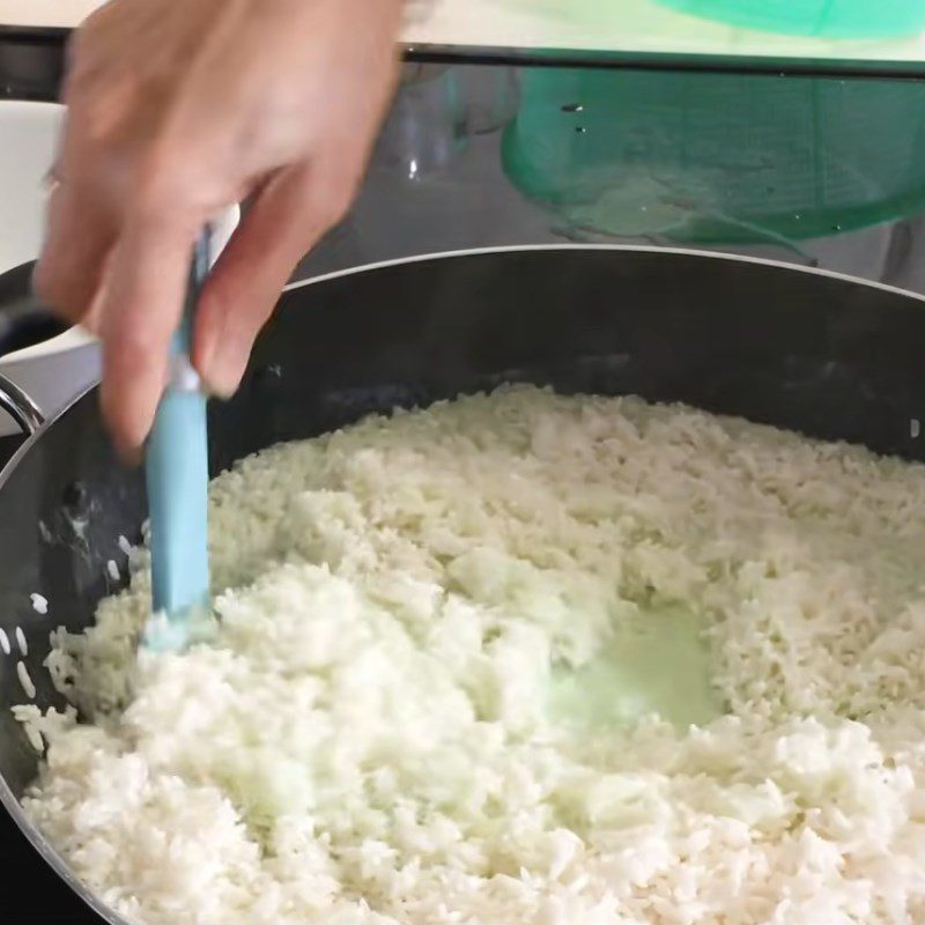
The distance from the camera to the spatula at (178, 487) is 0.662 m.
